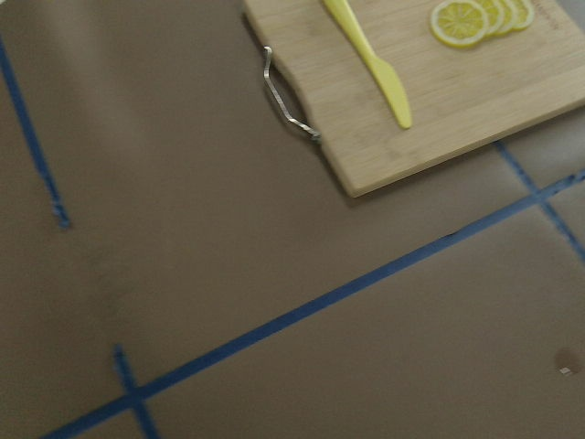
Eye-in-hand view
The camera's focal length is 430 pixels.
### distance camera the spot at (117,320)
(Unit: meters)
It's roughly 0.337 m from the lens.

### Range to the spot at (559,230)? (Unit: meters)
About 0.384 m.

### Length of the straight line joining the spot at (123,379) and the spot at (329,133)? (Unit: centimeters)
Close to 26.6 cm.

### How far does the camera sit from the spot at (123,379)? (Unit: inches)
12.7 in, roughly.

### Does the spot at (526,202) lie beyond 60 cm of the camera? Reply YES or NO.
NO

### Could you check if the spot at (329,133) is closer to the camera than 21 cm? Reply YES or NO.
NO

